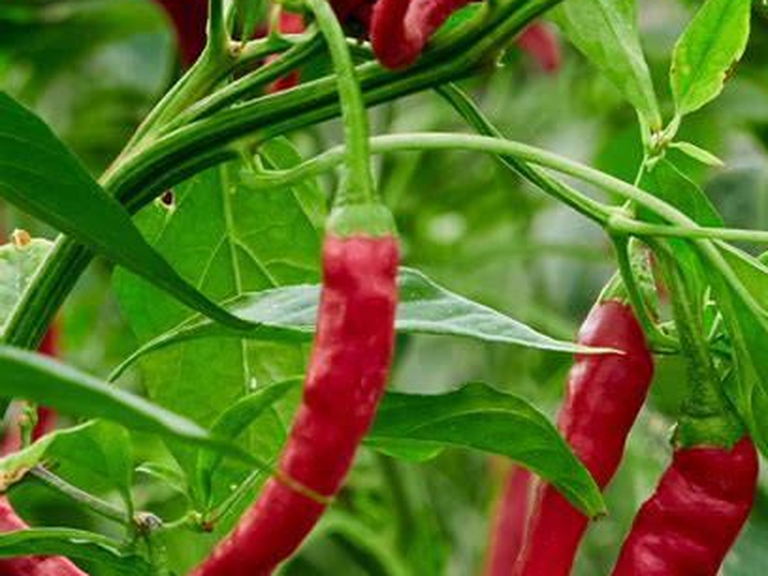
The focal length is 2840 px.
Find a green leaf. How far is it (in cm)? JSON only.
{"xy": [413, 320], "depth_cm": 65.7}
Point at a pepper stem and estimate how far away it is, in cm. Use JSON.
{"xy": [356, 134], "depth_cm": 60.6}
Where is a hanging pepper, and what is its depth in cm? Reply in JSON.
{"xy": [322, 392], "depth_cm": 60.8}
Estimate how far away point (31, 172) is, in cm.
64.2
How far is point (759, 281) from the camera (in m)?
0.678
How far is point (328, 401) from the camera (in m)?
0.609
